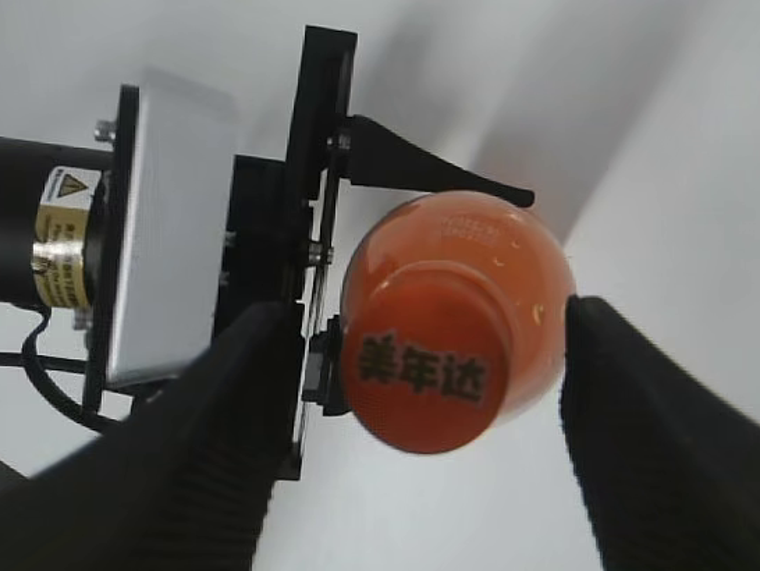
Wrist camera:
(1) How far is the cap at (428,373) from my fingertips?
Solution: 0.4 cm.
